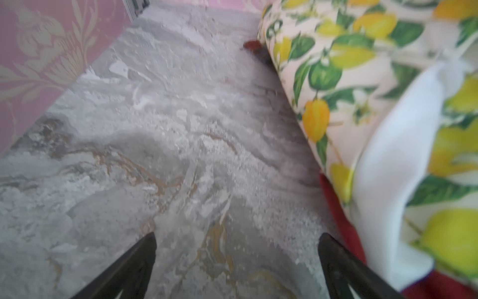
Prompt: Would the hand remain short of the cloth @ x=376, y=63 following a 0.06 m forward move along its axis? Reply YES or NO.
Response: NO.

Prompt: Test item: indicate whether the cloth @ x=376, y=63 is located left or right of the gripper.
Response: Right.

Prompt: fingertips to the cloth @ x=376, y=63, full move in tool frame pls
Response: Right 0.070 m, up 0.085 m, forward 0.029 m.

